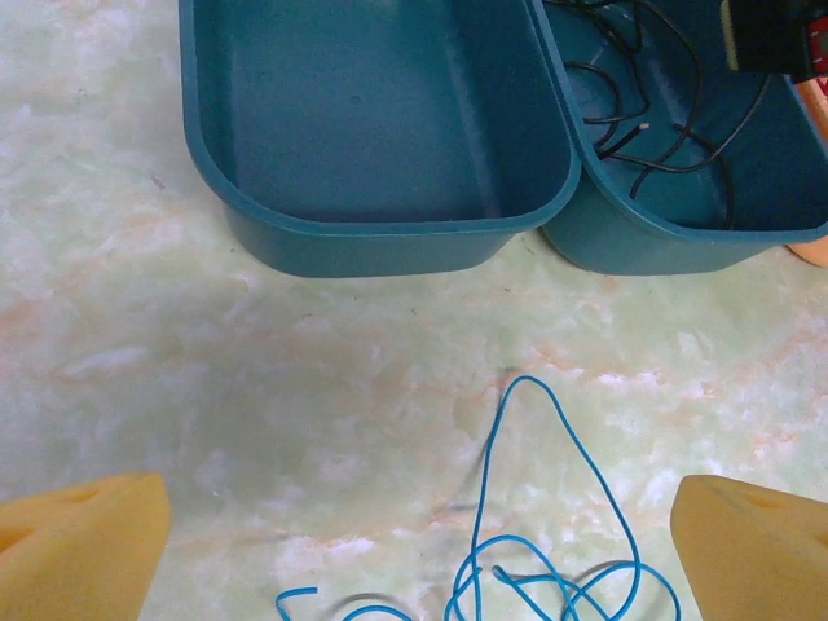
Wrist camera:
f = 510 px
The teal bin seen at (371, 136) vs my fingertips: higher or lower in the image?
Higher
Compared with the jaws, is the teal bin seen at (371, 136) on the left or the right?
Left
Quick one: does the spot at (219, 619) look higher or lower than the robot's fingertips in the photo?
Lower
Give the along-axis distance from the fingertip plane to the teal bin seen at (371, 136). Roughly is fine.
22 cm
